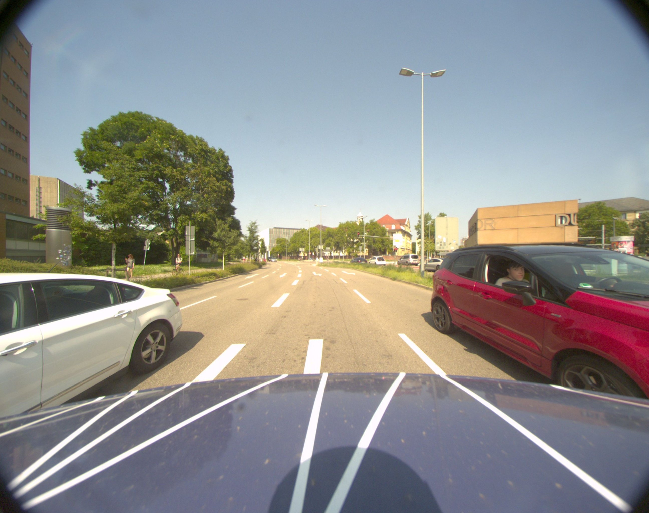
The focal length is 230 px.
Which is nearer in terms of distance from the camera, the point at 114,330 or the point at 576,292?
the point at 114,330

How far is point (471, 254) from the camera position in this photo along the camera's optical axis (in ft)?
123

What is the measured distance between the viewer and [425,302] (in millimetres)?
7856

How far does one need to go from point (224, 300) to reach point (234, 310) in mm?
2156

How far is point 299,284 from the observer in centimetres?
1384

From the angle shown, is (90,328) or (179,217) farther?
(179,217)

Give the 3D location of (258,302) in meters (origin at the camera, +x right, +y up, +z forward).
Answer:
(-2.58, -1.67, 8.77)

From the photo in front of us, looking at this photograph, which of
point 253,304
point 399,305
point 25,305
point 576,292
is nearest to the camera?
point 25,305

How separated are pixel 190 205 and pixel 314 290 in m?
24.3

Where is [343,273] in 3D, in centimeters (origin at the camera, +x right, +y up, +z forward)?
(164, -138, 2147)

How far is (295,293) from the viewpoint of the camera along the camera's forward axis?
10531 millimetres

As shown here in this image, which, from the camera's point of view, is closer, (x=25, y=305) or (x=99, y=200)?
(x=25, y=305)

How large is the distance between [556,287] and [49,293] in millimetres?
6120

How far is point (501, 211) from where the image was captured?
28.1 m

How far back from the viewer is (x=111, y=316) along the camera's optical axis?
265 centimetres

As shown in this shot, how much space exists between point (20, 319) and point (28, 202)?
60.8m

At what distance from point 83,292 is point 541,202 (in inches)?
1467

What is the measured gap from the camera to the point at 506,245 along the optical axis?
3077cm

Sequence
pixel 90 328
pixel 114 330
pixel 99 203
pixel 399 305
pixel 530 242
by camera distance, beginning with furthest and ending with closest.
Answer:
pixel 530 242
pixel 99 203
pixel 399 305
pixel 114 330
pixel 90 328

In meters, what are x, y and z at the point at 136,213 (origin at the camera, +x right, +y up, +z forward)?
(-8.13, 1.97, 9.78)

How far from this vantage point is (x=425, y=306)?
282 inches

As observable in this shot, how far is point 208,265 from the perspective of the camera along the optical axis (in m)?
35.2

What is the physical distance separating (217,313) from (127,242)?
594cm
